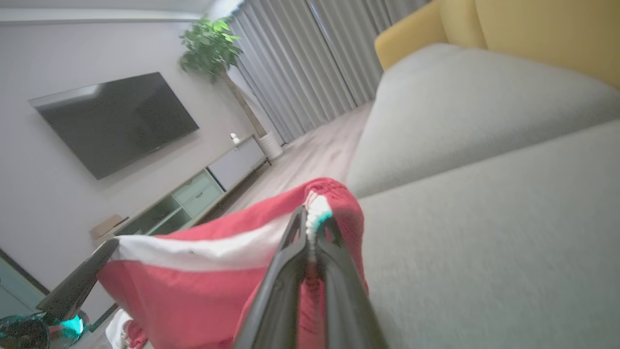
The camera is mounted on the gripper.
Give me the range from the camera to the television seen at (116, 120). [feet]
~6.8ft
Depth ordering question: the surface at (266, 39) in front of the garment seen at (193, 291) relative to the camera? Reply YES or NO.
NO
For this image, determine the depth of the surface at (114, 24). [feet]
~7.7ft
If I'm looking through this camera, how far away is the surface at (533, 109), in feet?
~1.4ft
